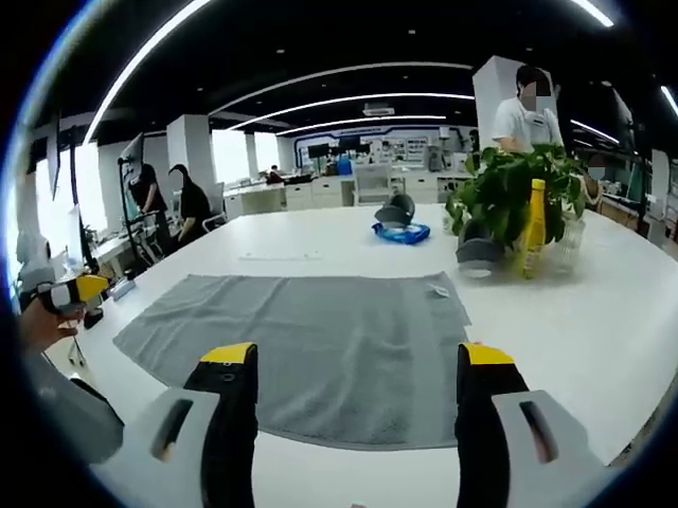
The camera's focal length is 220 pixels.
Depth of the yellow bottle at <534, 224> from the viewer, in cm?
About 32.9 centimetres.
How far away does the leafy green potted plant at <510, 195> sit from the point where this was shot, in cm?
Close to 35.8 centimetres.
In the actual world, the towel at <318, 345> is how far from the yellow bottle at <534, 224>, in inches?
I'd say 17.7 inches.
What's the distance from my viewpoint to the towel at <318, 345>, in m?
0.300 metres or so.
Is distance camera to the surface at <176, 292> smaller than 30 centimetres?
No.
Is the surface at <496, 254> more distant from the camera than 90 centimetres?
No.
